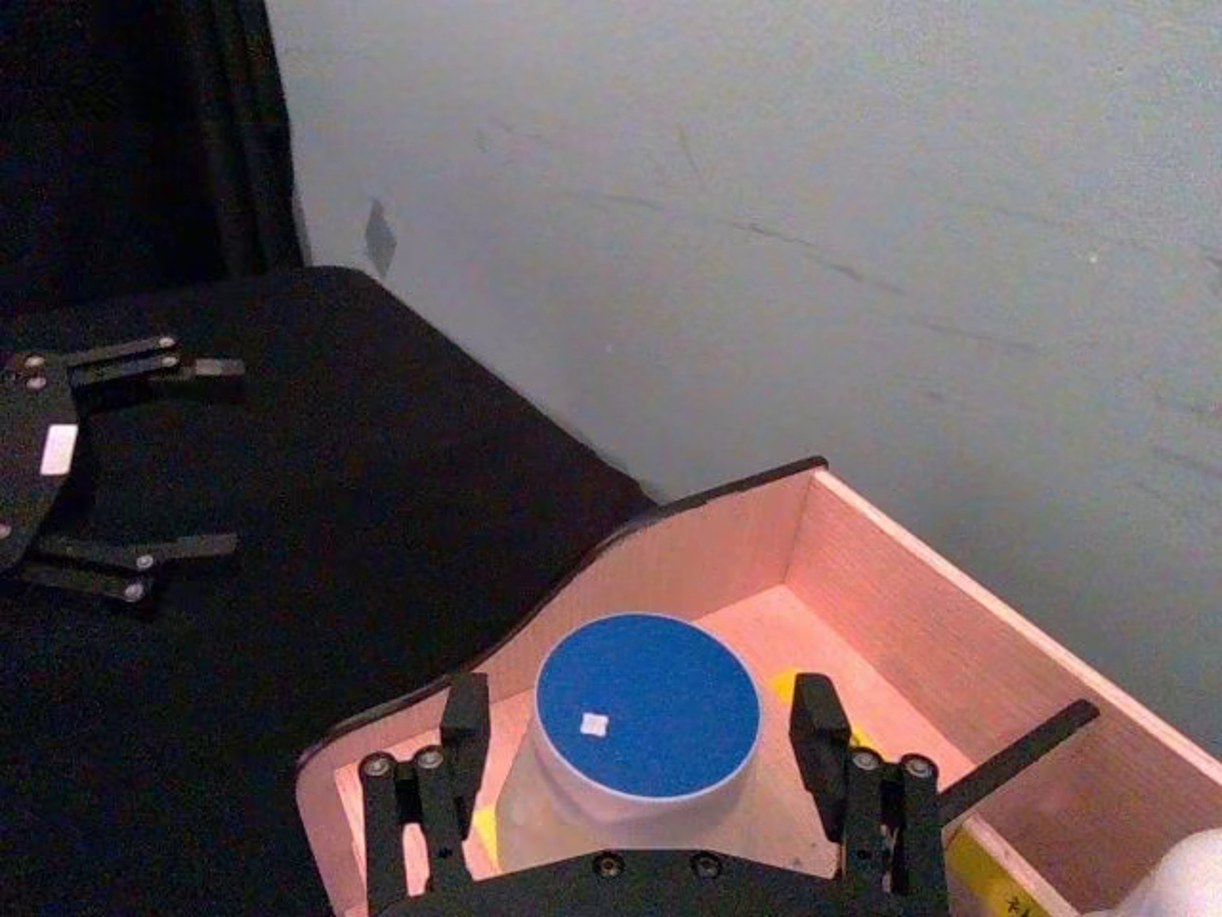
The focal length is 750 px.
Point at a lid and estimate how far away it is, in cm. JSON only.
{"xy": [646, 702], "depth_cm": 14.4}
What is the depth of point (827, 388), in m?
0.338
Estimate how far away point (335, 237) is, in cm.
79.3
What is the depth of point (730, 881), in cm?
10.1
